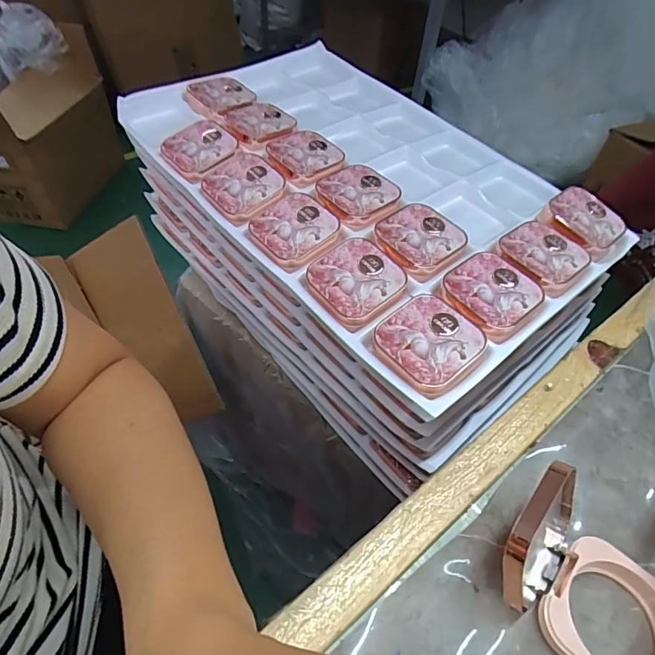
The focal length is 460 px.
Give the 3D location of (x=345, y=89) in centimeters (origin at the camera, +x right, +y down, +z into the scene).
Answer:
(2.7, -35.5, 68.4)

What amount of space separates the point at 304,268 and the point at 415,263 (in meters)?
0.104

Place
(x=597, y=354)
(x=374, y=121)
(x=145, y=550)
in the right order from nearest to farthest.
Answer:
(x=145, y=550), (x=597, y=354), (x=374, y=121)

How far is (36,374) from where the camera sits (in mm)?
248

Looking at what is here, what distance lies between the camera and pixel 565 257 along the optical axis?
44.9 cm

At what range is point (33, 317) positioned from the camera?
24.3 cm

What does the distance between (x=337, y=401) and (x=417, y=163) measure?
30.6cm

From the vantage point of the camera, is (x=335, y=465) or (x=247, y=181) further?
(x=335, y=465)

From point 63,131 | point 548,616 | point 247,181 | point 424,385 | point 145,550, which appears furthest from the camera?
point 63,131

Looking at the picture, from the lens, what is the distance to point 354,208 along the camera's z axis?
470mm

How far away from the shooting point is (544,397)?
366 millimetres

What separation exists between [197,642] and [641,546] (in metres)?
0.307

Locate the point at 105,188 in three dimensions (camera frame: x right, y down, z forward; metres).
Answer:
(-0.793, -0.497, 1.636)

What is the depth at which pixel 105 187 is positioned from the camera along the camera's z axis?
1636mm

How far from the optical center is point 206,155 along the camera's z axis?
52.7 centimetres

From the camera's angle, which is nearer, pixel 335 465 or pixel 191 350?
pixel 335 465

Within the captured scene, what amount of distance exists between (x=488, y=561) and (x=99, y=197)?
1712mm

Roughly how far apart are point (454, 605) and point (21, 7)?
6.393ft

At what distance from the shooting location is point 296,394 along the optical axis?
1.992 feet

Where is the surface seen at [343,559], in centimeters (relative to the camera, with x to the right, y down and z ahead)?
(1.0, 14.1, 27.7)

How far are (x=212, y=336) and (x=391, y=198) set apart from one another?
14.79 inches

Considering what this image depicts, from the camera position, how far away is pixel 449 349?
14.50 inches

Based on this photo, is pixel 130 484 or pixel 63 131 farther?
pixel 63 131
